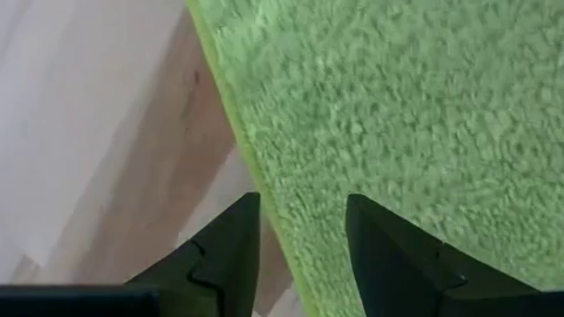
* **the spot at <291, 55> distance to camera:** 12.7cm
* **point-to-point distance the spot at <68, 152>–the spot at <390, 164>:** 12.7cm
* **range to the spot at <390, 164>:** 12.8cm
* **the spot at <323, 147> to the spot at <199, 242> depth separation:** 5.6cm
